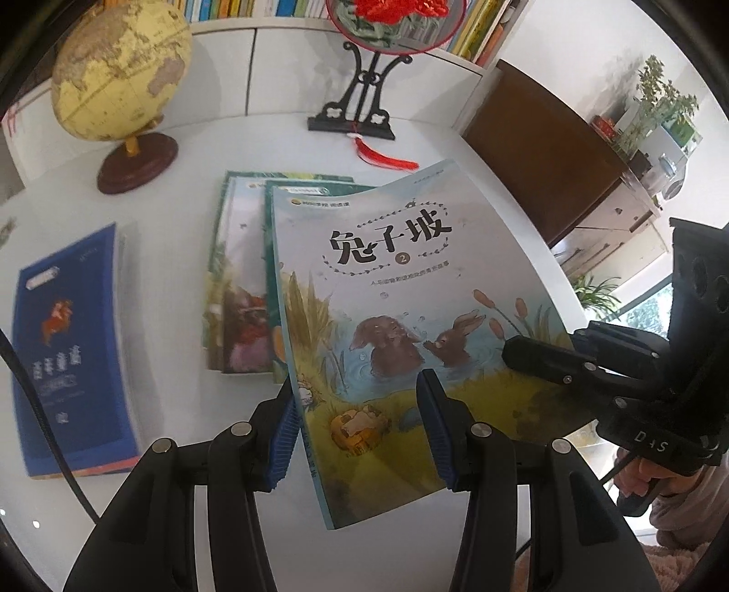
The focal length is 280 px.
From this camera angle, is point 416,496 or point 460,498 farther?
point 460,498

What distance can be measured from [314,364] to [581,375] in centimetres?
13.3

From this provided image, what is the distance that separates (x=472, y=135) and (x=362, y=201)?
549 millimetres

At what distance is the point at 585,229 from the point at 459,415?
0.612 m

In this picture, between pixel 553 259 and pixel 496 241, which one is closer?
pixel 496 241

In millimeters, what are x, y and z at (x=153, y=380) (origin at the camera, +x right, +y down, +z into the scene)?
(-176, 66, 183)

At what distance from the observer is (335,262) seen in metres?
0.170

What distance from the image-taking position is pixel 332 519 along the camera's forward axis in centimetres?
8.8

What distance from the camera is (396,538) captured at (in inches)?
6.96

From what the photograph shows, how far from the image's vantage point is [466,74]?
42.3 centimetres

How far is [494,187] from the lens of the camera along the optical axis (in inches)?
18.95

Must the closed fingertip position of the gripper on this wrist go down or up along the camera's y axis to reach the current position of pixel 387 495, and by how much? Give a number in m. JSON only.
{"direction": "down", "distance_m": 0.047}

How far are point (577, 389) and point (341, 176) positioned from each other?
34.1 centimetres

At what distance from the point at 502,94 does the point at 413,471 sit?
70.2 centimetres

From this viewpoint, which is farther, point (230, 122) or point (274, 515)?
point (230, 122)

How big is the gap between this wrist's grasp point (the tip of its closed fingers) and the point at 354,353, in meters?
0.014

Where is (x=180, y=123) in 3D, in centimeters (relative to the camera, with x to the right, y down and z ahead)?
(-30.9, -30.6, 32.9)

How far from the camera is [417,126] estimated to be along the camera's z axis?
51.5 cm

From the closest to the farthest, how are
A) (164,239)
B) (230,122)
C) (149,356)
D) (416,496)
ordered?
(416,496) < (149,356) < (164,239) < (230,122)

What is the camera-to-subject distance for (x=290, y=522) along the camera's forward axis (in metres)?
0.165

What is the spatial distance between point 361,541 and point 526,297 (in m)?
0.224

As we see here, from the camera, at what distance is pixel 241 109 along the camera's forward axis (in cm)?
36.8

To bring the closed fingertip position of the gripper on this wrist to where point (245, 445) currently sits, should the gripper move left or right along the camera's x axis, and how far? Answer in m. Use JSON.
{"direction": "left", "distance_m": 0.034}

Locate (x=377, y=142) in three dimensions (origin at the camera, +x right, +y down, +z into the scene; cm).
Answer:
(2.8, -27.7, 42.8)

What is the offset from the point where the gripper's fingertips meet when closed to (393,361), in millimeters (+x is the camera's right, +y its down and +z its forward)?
(17, -5, 10)

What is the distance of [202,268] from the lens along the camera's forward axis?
0.794 ft

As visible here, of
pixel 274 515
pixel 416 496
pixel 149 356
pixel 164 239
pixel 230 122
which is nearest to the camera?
pixel 416 496
